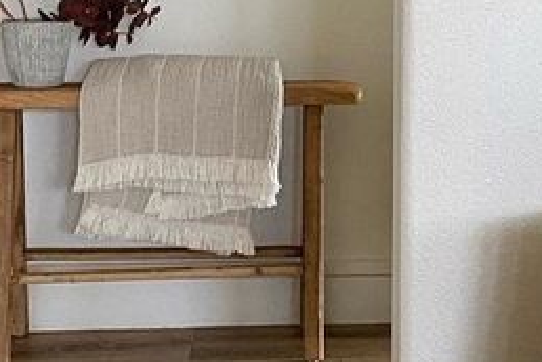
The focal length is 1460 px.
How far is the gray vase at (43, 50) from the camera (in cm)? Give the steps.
Opposite edges: (0, 46), (78, 46)
Physical size ≈ 14.7 cm
Apparent size = 78 - 0 = 78 px
Distance from the camera = focal length * physical size / apparent size = 1460 * 14.7 / 78 = 275.2 cm
